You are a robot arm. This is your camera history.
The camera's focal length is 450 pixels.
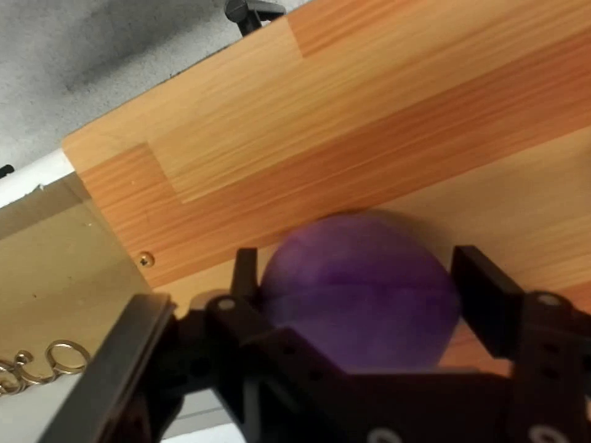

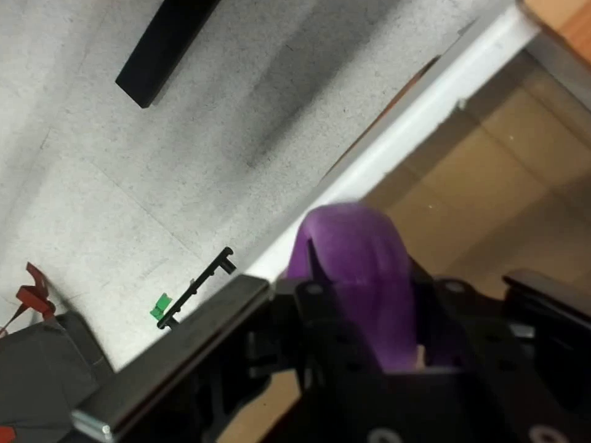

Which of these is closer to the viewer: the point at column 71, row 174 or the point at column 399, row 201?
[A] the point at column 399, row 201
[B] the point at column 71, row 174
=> [A] the point at column 399, row 201
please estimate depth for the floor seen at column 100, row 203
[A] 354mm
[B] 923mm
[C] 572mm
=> [B] 923mm
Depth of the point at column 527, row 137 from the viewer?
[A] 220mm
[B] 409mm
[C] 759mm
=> [A] 220mm
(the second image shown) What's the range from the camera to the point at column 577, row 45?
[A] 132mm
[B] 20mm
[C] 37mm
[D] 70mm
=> [A] 132mm
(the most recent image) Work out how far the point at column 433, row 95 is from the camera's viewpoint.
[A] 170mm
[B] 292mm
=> [A] 170mm
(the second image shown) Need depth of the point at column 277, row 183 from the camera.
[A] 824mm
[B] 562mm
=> [A] 824mm
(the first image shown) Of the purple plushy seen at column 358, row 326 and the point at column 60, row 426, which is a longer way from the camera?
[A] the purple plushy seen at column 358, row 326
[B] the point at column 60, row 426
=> [A] the purple plushy seen at column 358, row 326
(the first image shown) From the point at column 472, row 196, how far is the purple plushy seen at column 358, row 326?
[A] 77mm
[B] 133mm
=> [A] 77mm
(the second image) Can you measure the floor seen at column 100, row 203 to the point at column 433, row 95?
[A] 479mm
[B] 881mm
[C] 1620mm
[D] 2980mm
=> [B] 881mm
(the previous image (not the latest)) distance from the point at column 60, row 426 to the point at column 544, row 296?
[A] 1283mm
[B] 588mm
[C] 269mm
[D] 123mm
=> [D] 123mm
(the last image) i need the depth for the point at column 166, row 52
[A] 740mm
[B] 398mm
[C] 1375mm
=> [A] 740mm
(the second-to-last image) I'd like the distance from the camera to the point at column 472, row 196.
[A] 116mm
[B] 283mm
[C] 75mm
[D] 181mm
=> [D] 181mm
